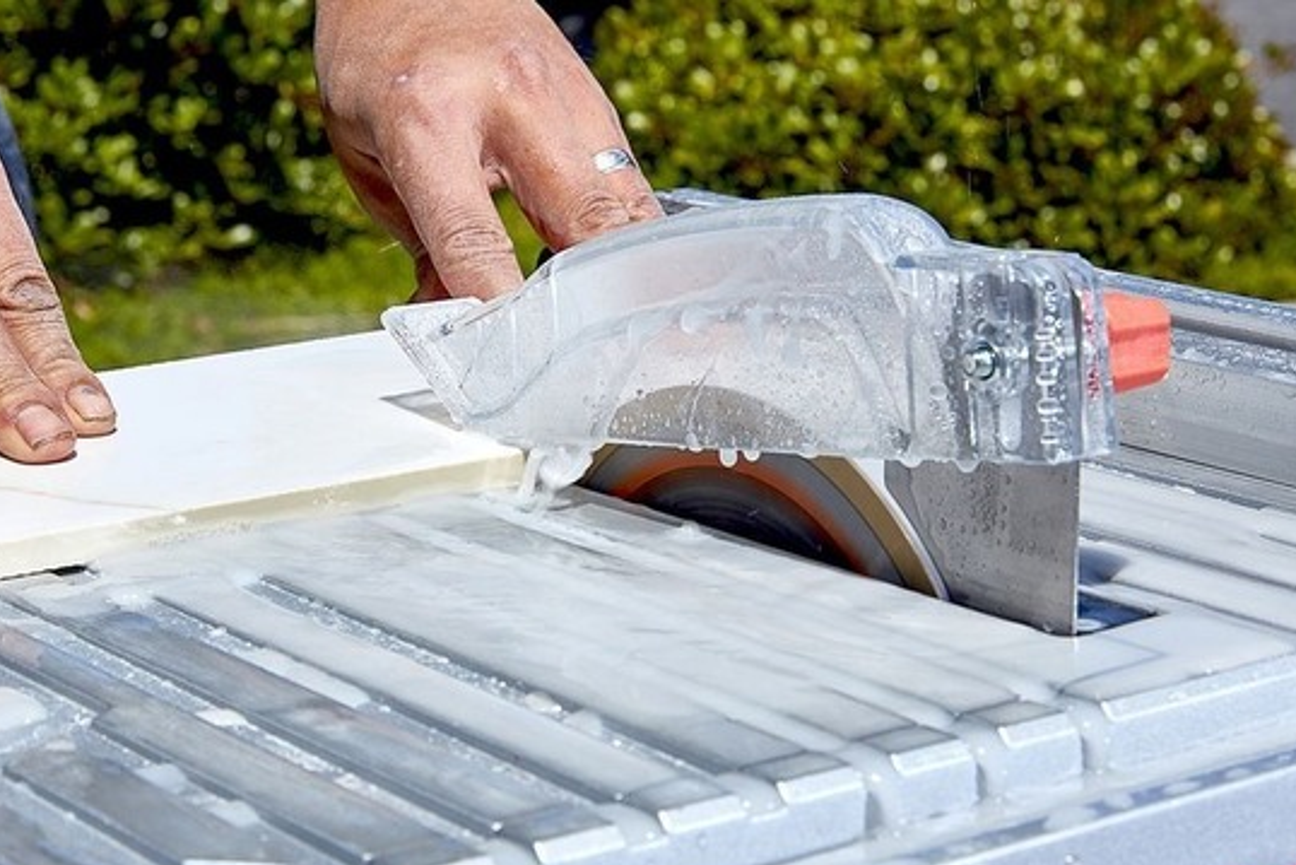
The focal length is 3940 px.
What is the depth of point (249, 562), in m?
1.05
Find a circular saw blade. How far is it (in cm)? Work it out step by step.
Position in the image: (779, 504)
Edge pixels: (596, 456), (923, 548)
Apparent size = √((923 − 596)² + (548 − 456)²) = 340 px
Actual size ≈ 9.3 cm
Distance = focal length × actual size ÷ apparent size = 3940 × 9.3 ÷ 340 = 107.8 cm
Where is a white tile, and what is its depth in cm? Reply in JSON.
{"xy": [157, 463], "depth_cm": 112.5}
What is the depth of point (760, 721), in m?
0.93
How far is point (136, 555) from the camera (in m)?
1.07
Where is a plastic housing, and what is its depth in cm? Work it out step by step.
Position in the image: (784, 338)
Edge pixels: (386, 324), (1109, 345)
Apparent size = √((1109 − 386)² + (345 − 324)²) = 723 px
Actual size ≈ 19.1 cm
Distance = focal length × actual size ÷ apparent size = 3940 × 19.1 ÷ 723 = 104.1 cm
